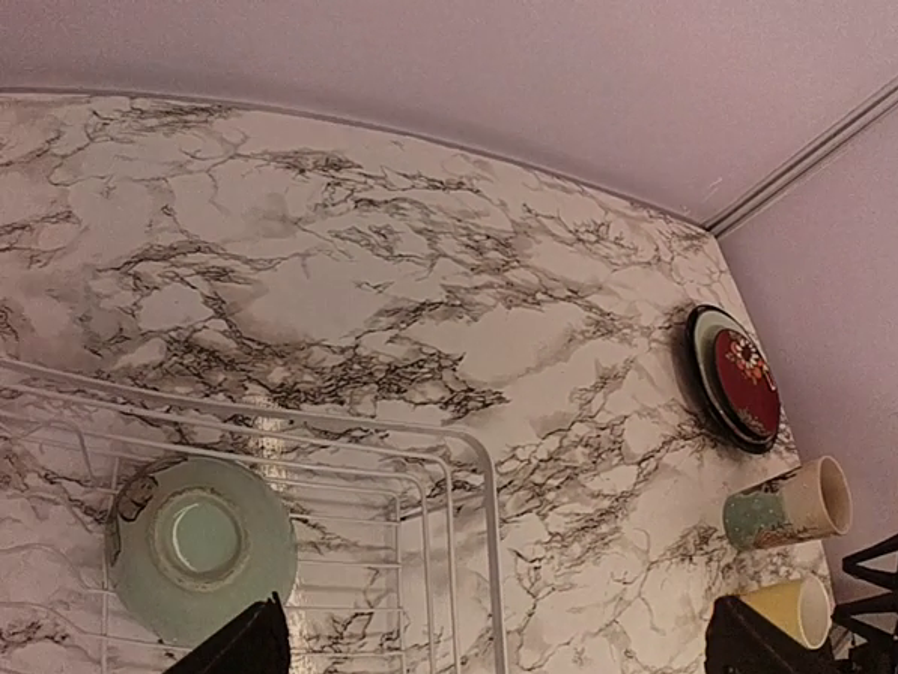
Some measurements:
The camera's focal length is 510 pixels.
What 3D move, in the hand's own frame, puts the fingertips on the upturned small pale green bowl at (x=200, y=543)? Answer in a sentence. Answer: The gripper should go 0.143 meters to the left, 0.077 meters down and 0.093 meters forward.
